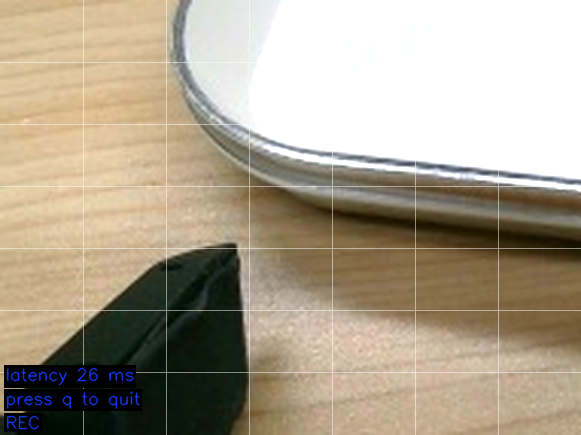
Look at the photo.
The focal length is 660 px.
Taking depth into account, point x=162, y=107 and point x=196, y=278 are 66 millimetres apart.
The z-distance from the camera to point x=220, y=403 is 84 millimetres.
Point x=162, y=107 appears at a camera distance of 141 millimetres.
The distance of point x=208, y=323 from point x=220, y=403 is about 11 millimetres.
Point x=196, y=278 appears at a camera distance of 83 millimetres.
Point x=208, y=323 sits 81 millimetres from the camera.
